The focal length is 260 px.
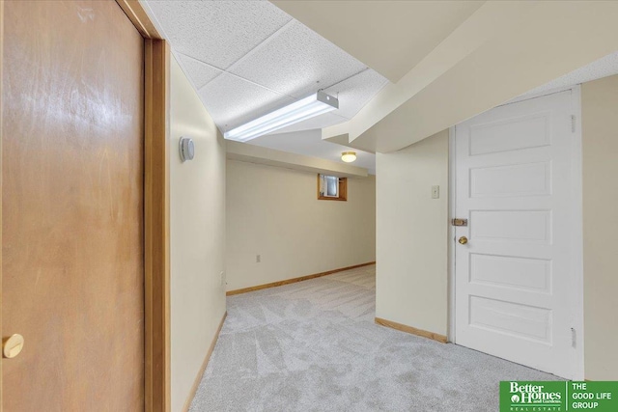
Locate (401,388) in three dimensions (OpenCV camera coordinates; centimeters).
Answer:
(64, 127, 180)

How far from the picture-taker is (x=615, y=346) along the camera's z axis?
1.68m

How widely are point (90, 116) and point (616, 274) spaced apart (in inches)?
115

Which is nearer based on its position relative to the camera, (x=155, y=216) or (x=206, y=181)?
(x=155, y=216)

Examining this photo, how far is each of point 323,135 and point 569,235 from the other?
229cm

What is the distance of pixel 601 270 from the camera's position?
5.71 ft

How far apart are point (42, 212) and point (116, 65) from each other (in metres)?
0.61

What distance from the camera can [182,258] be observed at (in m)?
1.48

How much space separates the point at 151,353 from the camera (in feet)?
3.77

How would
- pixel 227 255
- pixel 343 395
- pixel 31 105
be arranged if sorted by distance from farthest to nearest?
1. pixel 227 255
2. pixel 343 395
3. pixel 31 105

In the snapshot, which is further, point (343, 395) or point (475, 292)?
point (475, 292)

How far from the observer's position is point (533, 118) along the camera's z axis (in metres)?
2.07

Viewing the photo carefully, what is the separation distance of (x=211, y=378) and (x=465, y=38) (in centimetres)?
251

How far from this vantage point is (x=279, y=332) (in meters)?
2.62

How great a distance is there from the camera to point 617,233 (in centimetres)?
169

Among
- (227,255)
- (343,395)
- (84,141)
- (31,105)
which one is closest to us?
(31,105)

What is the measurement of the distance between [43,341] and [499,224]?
2776mm

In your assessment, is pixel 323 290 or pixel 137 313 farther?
pixel 323 290

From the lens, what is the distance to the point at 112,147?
0.91 meters

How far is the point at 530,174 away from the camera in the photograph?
207 cm

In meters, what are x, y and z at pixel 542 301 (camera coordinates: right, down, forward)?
(1.81, 0.74, 2.00)

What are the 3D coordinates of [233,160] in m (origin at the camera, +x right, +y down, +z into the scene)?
(-1.13, -0.68, 3.86)

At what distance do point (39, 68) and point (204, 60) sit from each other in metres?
0.92
